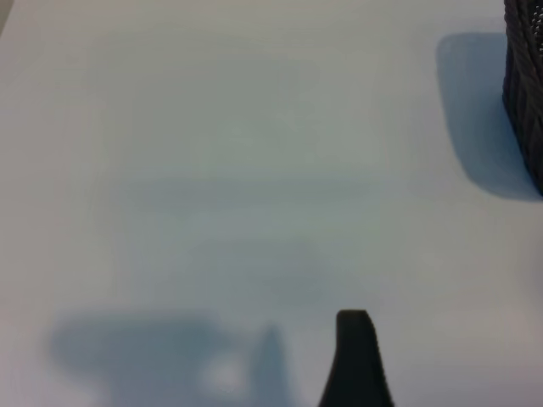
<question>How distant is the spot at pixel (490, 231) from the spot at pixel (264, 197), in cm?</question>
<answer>15.0</answer>
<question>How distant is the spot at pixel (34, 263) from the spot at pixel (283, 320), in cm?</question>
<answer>15.8</answer>
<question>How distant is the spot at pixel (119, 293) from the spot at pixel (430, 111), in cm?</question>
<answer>25.7</answer>
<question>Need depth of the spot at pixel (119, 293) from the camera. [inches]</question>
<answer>10.4</answer>
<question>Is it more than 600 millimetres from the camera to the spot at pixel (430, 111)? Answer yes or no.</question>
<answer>no</answer>
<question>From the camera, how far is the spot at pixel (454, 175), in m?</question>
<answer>0.309</answer>
